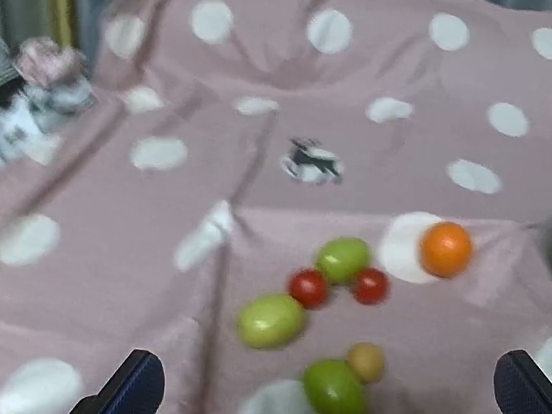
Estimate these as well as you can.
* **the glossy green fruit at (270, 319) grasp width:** 45 mm
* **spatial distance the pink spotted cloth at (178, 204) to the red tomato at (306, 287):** 177 mm
